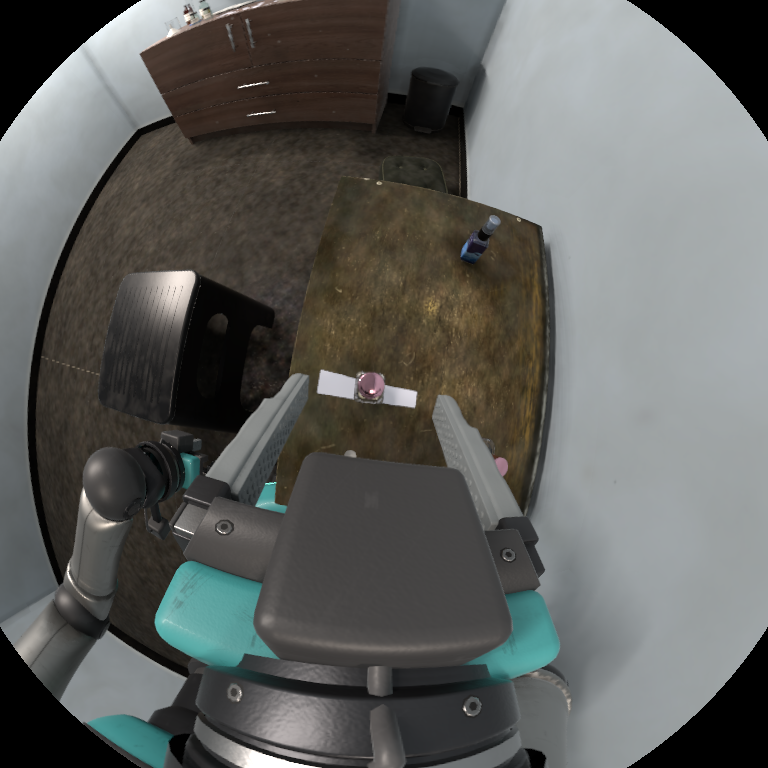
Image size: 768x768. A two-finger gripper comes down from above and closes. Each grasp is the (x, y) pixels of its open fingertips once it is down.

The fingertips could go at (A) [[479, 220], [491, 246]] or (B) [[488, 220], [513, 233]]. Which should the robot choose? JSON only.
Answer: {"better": "A", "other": "misses"}

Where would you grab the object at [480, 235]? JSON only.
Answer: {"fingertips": [[473, 224], [496, 241]]}

